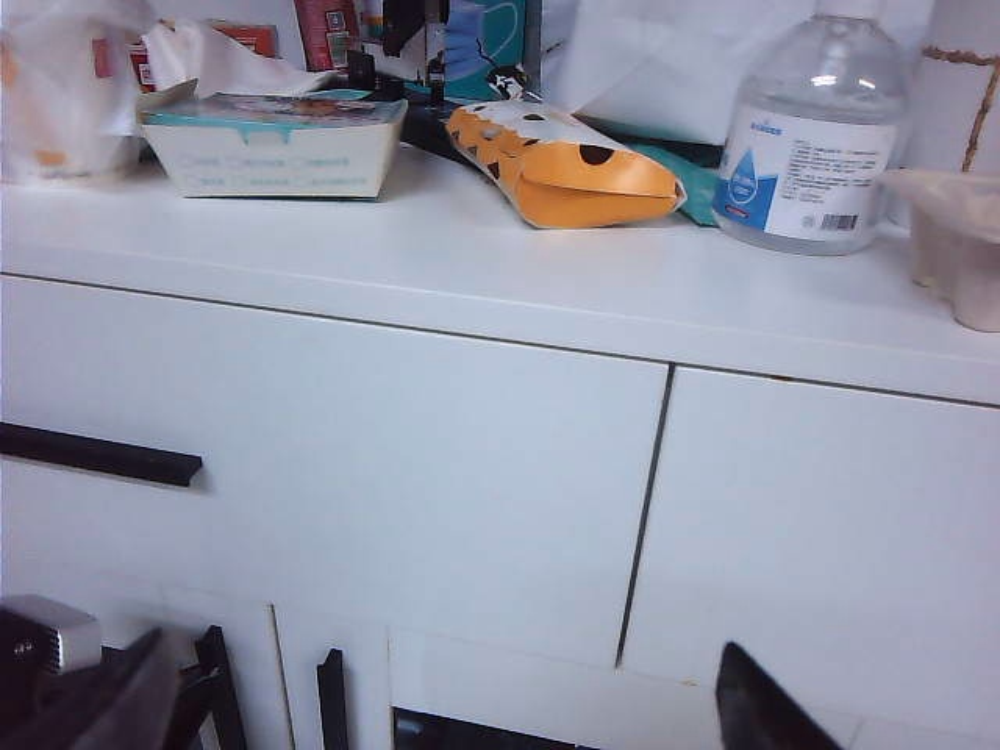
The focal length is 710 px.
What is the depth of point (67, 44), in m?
0.357
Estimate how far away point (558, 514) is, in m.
0.344
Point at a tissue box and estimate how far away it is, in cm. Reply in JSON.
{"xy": [274, 141], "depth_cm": 37.1}
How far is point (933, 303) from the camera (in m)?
0.317
